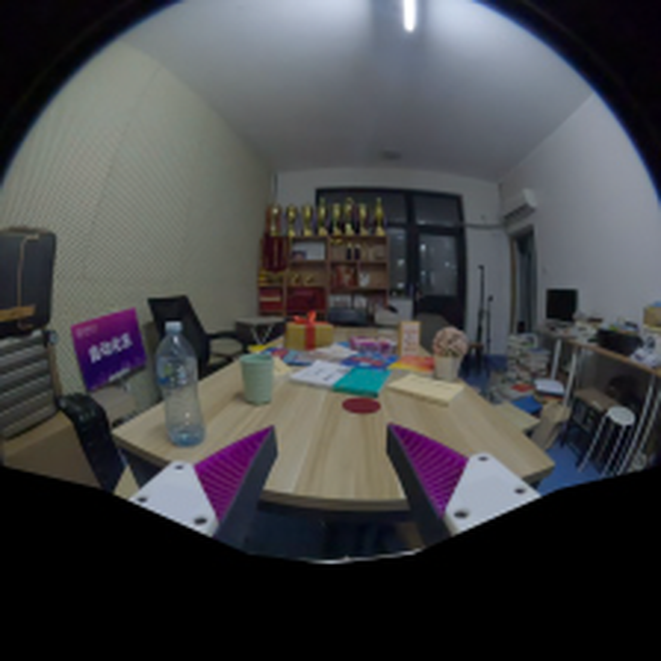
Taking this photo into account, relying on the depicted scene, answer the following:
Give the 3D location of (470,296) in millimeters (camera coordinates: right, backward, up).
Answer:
(2117, -3522, 498)

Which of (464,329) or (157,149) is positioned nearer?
(157,149)

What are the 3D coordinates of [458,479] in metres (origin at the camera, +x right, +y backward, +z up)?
(0.050, -0.079, -0.059)

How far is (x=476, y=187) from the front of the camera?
10.652ft

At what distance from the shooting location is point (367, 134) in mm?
2485

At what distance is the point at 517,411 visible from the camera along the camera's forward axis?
3.444 ft

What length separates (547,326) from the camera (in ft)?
7.18

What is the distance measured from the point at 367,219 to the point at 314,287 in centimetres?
124.3

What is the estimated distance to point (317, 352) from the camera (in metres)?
1.03

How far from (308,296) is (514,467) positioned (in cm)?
333.3

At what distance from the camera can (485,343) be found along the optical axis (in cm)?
356.7

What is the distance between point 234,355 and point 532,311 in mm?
3871

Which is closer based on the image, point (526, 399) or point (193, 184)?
point (526, 399)

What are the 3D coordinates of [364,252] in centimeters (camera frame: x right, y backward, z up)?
(44.9, -347.0, 107.0)

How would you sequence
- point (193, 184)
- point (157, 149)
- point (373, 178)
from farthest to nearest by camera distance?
1. point (373, 178)
2. point (193, 184)
3. point (157, 149)

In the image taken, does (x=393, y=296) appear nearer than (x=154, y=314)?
No

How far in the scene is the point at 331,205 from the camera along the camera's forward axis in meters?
3.54

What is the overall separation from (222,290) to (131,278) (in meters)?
1.30

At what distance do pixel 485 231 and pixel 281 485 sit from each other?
14.197 feet

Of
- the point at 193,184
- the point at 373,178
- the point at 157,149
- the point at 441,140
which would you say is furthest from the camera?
the point at 373,178

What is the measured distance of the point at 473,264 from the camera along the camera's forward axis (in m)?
3.45

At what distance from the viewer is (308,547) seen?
0.88 m

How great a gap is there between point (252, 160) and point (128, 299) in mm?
2488
